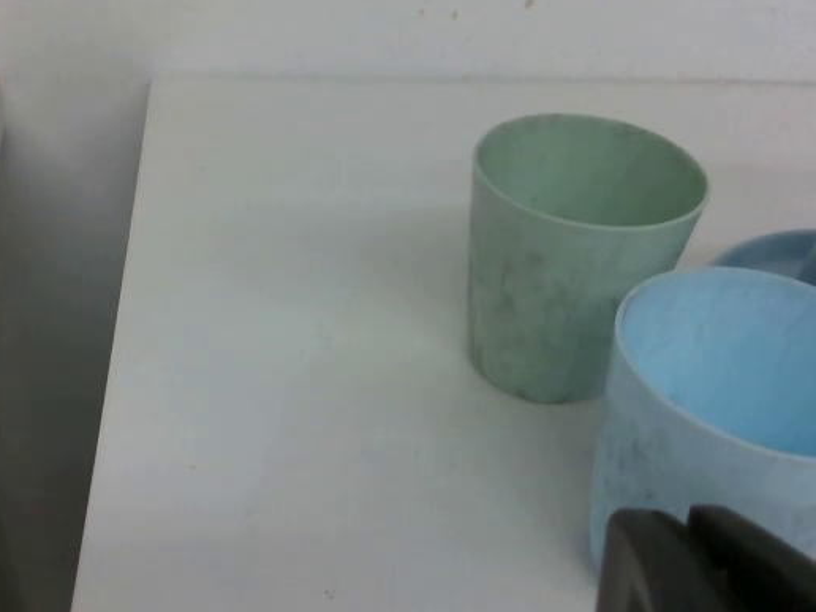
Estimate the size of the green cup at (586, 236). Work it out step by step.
Physical span: about 10.8 cm
Endpoints: (578, 399), (593, 117)
Span in pixels = sqrt((593 - 578)^2 + (399 - 117)^2) = 282 px
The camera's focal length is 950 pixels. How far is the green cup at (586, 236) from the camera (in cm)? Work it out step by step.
Depth = focal length * physical span / span in pixels = 950 * 10.8 / 282 = 36.4 cm
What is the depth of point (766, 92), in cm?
61.8
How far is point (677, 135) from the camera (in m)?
0.566
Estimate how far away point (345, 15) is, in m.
0.590
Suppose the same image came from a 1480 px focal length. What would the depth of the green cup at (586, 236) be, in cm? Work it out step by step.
Depth = focal length * physical span / span in pixels = 1480 * 10.8 / 282 = 56.7 cm
